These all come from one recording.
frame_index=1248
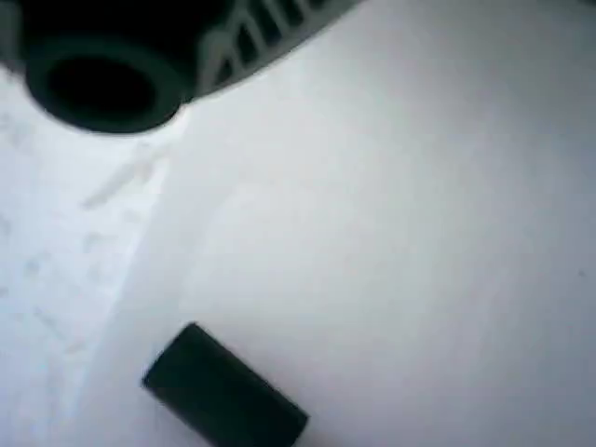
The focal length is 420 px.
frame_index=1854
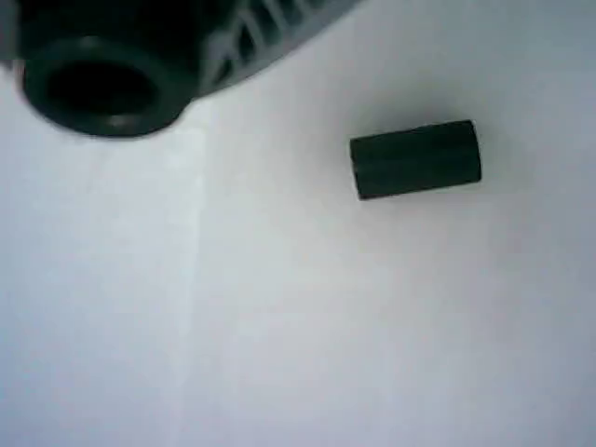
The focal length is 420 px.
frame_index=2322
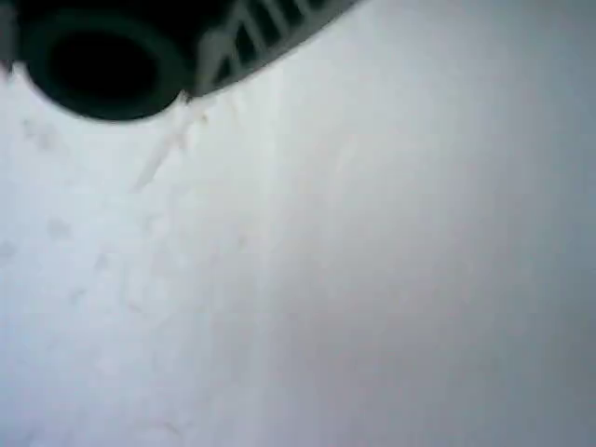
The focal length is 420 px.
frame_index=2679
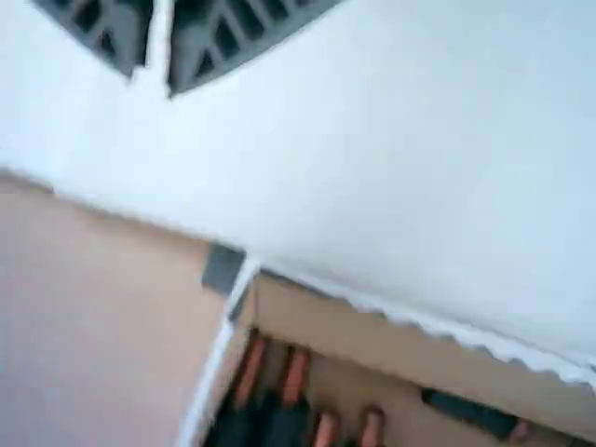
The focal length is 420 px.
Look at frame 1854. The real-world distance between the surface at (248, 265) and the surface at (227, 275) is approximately one centimetre.
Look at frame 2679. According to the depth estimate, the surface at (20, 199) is thirty-six centimetres from the camera.
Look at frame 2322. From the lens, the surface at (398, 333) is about twenty-four centimetres away.
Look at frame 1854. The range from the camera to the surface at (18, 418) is twenty centimetres.
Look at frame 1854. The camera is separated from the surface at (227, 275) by twenty-one centimetres.
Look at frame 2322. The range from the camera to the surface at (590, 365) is twenty-five centimetres.
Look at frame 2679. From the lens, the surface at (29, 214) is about thirty-five centimetres away.
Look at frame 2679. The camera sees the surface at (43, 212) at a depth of thirty-six centimetres.
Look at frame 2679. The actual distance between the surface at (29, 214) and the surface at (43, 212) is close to one centimetre.
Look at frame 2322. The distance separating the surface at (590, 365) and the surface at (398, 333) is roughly twelve centimetres.
